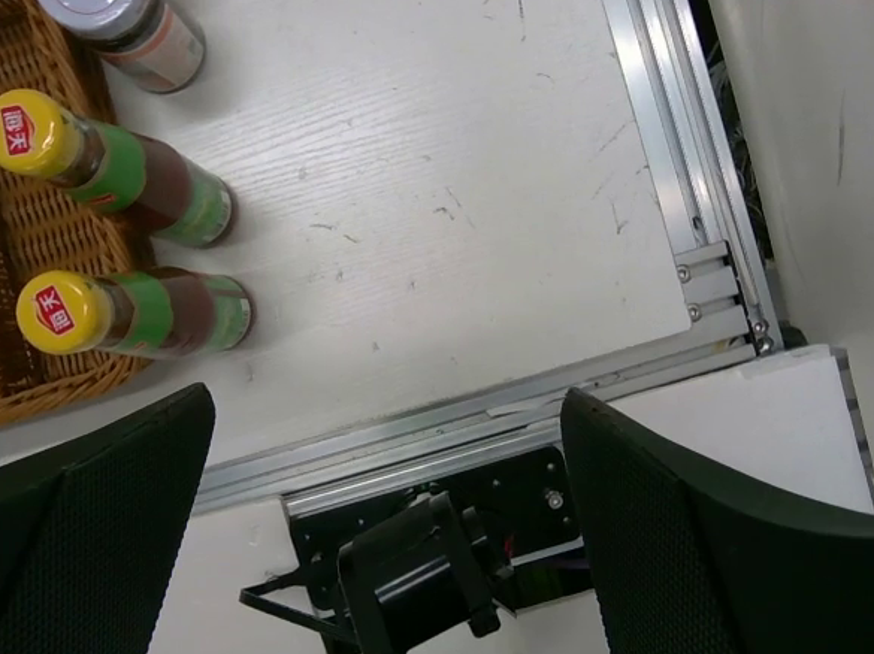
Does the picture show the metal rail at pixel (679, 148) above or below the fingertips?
Above

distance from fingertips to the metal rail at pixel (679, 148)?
Approx. 37.3 cm

